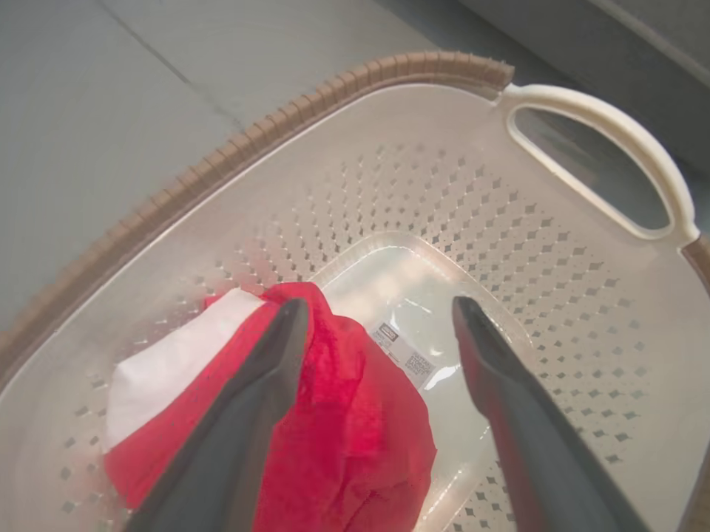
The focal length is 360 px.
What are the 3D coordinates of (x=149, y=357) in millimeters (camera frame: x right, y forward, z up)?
(-114, 206, -51)

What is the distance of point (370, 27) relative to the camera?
440 mm

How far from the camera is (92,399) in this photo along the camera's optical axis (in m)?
0.19

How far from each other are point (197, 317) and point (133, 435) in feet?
0.23

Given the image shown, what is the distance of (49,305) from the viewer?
0.16 metres

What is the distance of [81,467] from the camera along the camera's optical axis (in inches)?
7.29

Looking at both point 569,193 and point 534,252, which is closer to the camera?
point 569,193

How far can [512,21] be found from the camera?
1.050ft

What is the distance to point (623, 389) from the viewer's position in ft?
0.53

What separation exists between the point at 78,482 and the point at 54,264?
21.5cm

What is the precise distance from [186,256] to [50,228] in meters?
0.22

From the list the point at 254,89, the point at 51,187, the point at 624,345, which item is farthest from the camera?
the point at 254,89

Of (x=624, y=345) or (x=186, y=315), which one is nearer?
(x=624, y=345)

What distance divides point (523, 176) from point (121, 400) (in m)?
0.25

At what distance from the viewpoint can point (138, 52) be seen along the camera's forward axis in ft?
1.32

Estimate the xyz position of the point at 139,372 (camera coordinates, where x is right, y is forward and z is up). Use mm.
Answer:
(-117, 201, -58)

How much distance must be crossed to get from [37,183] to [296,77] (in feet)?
0.88

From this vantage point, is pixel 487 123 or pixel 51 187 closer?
pixel 487 123

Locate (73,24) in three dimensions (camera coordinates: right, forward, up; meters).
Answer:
(-0.308, 0.411, 0.266)

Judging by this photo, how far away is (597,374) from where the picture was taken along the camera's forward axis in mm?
182

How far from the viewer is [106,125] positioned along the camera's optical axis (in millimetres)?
370

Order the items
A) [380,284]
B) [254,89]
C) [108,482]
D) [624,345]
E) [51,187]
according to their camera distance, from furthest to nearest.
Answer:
[254,89]
[51,187]
[380,284]
[108,482]
[624,345]

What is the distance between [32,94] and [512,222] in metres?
0.47
